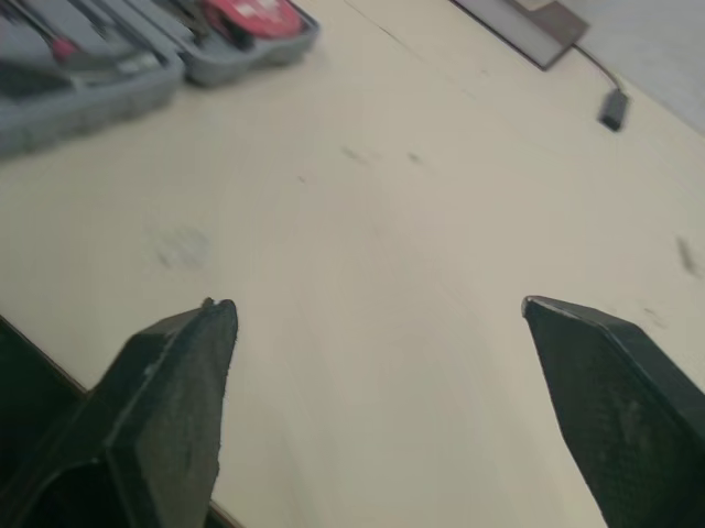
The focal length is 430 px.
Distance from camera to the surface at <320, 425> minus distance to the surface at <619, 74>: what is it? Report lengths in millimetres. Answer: -510 millimeters
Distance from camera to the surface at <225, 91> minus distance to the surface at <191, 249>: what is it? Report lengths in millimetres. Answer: 73 millimeters
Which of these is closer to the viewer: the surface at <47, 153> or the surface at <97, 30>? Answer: the surface at <47, 153>
